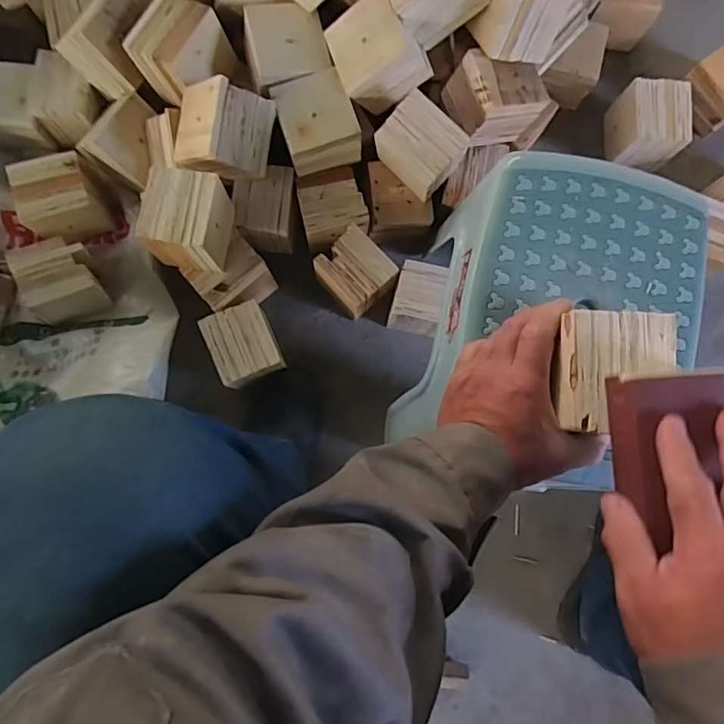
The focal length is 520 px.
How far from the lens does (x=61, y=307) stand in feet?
2.380

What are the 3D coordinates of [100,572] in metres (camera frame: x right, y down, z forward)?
(-0.117, 0.094, 0.231)

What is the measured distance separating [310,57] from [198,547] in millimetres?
631

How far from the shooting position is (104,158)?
0.730 metres

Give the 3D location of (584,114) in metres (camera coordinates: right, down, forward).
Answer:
(0.364, -0.405, 0.846)

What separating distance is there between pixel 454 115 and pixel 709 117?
423 millimetres

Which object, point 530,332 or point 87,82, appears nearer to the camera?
point 530,332

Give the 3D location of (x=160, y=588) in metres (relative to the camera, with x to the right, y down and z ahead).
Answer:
(-0.098, 0.110, 0.251)

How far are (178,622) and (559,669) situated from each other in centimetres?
68.6

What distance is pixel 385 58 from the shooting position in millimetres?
641

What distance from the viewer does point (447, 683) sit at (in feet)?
2.379

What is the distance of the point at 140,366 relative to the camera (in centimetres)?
69.6

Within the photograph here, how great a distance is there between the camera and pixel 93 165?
77.9cm

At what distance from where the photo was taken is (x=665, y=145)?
2.446 feet

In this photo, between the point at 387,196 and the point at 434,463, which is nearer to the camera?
the point at 434,463

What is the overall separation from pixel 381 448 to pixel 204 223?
0.385 metres

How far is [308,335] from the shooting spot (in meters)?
0.775

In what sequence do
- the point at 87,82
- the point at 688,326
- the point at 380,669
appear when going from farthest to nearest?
the point at 87,82 → the point at 688,326 → the point at 380,669

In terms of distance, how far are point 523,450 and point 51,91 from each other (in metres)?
0.844

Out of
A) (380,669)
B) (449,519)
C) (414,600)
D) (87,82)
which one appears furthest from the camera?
(87,82)

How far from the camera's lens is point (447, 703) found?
2.355ft

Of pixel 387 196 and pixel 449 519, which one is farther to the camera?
pixel 387 196

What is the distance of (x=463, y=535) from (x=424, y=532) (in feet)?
0.169
